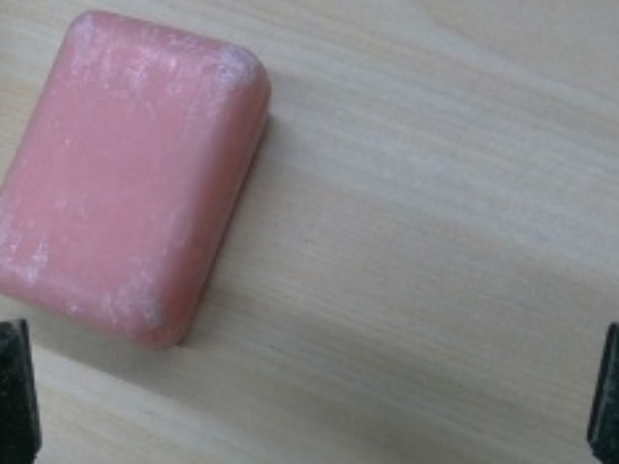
(1) Hey, how wide's the pink soap bar at (101,233)?
1. 5.3 cm
2. 3.6 cm
Solution: 1.
